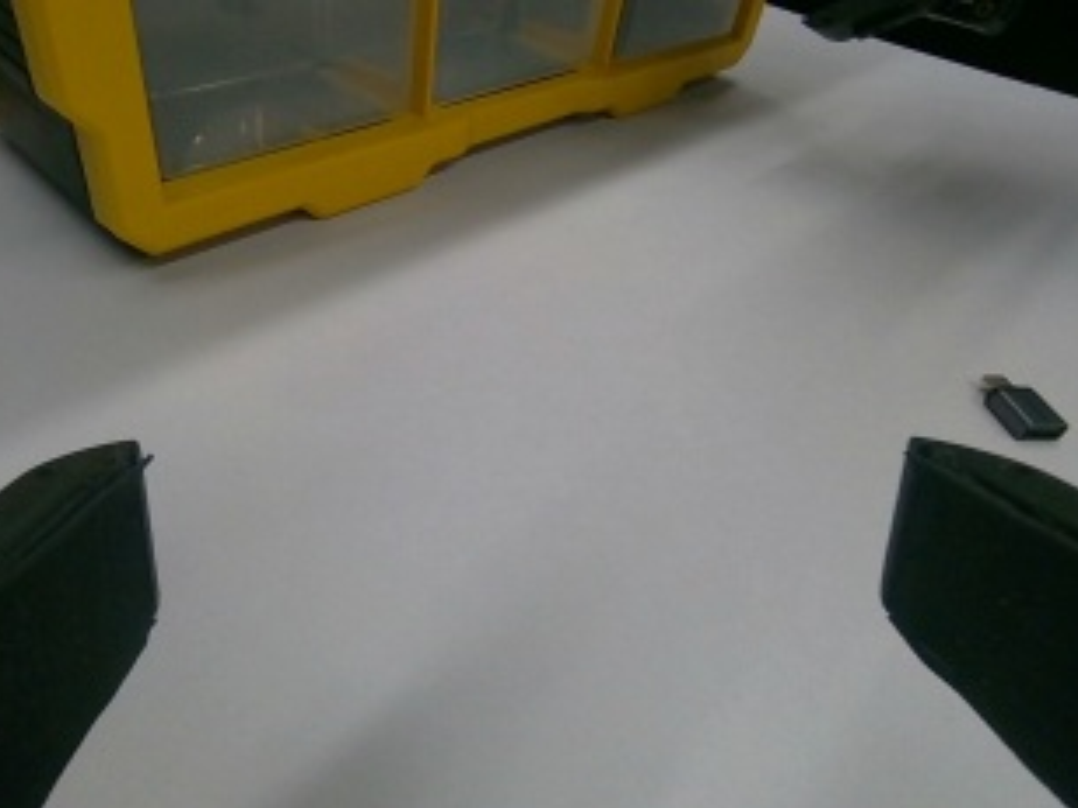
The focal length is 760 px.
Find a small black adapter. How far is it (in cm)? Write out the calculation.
Position in the image: (1027, 410)
Edges: (985, 376), (1049, 440)
Size in pixels = √((1049 - 985)² + (440 - 376)²) = 91 px
True size ≈ 2.7 cm
Depth = focal length × true size / size in pixels = 760 × 2.7 / 91 = 22.5 cm
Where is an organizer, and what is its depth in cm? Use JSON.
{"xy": [397, 106], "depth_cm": 30.1}
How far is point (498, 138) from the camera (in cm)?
36.3
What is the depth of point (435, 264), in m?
0.275
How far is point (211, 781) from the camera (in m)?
0.138
